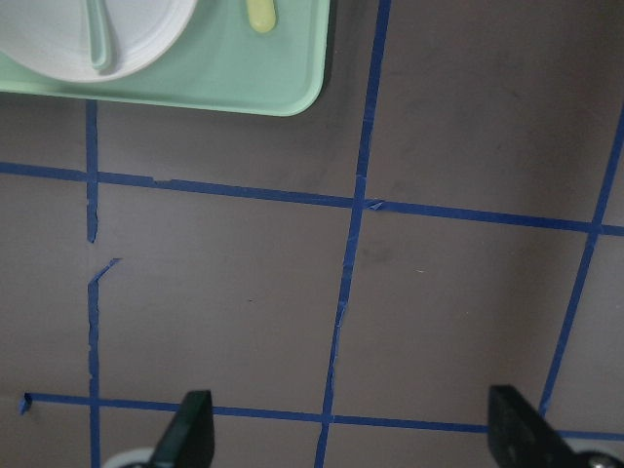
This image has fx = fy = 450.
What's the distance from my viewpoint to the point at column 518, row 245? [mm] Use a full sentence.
The camera is separated from the point at column 518, row 245 by 444 mm.
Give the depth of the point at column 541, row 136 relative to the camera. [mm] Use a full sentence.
The camera sees the point at column 541, row 136 at a depth of 416 mm.
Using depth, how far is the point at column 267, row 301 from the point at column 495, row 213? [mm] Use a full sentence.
The point at column 267, row 301 and the point at column 495, row 213 are 237 mm apart.
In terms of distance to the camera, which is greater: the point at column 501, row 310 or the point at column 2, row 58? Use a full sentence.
Out of the point at column 501, row 310 and the point at column 2, row 58, the one further from the camera is the point at column 501, row 310.
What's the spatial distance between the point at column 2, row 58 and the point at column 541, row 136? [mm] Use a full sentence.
The distance of the point at column 2, row 58 from the point at column 541, row 136 is about 477 mm.
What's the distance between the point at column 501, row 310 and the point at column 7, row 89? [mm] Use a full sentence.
The point at column 501, row 310 and the point at column 7, row 89 sit about 495 mm from each other.
